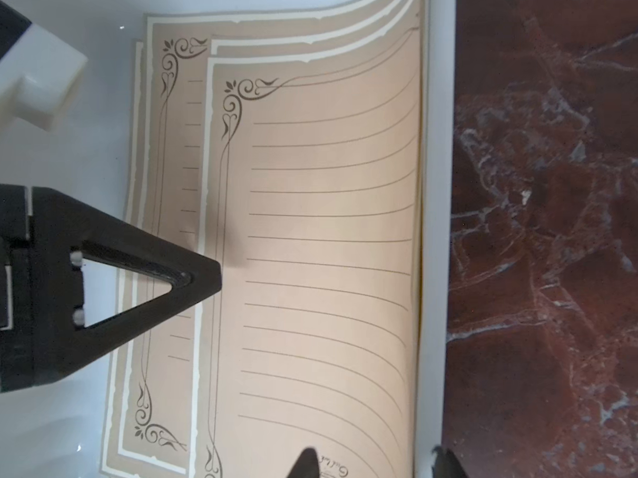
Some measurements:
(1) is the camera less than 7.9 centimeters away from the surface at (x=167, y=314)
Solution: Nope.
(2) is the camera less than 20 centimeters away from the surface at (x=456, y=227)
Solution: Yep.
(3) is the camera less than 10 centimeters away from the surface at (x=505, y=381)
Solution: Nope.
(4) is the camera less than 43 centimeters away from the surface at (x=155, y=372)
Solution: Yep.
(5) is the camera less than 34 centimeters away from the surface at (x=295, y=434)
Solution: Yep.
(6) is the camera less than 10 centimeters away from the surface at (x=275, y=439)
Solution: Nope.
